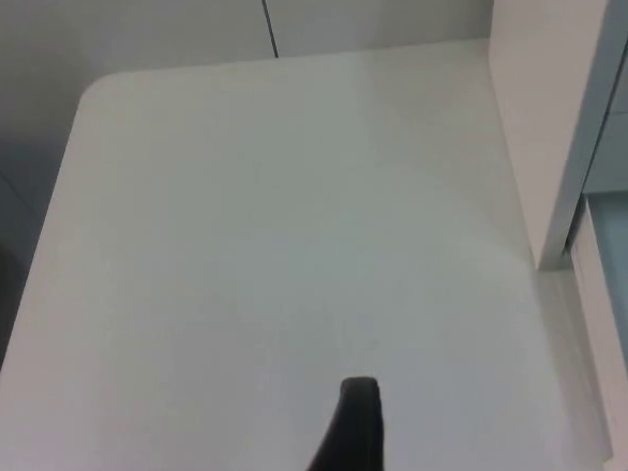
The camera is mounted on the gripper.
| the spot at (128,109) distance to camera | 70.0cm. |
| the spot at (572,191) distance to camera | 43.6cm. |
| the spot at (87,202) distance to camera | 63.0cm. |
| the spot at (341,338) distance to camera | 51.0cm. |
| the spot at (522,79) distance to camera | 51.7cm. |
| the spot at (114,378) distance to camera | 51.8cm. |
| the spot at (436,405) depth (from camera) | 46.9cm. |
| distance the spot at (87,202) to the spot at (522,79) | 40.5cm. |
